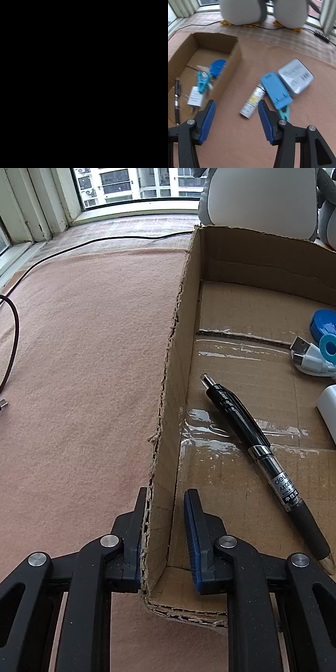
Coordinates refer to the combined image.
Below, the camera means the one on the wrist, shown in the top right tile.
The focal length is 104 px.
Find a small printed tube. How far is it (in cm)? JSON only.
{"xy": [253, 101], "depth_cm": 20.6}
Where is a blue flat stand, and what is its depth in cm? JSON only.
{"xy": [276, 90], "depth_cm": 19.8}
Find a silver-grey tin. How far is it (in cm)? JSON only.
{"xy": [295, 75], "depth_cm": 19.7}
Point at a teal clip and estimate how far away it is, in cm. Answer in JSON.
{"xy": [284, 113], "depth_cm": 17.8}
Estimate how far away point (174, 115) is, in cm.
22.6
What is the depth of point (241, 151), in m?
0.169
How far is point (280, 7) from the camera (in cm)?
24.5
